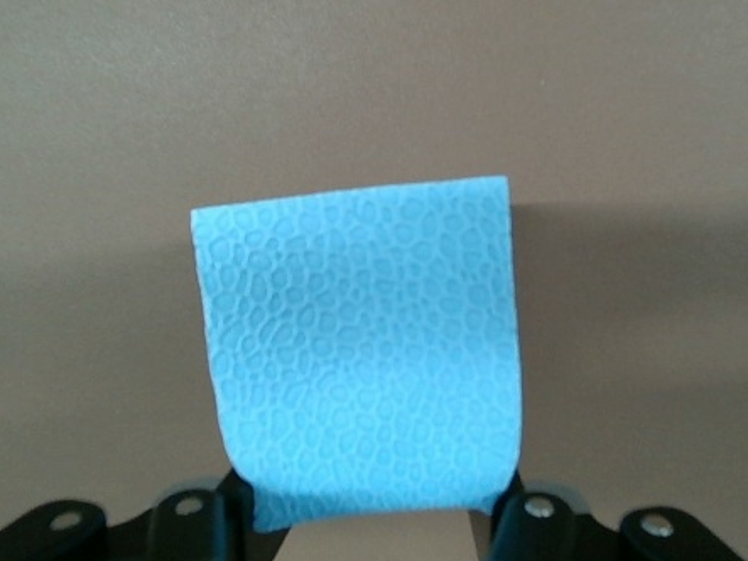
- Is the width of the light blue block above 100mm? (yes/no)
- No
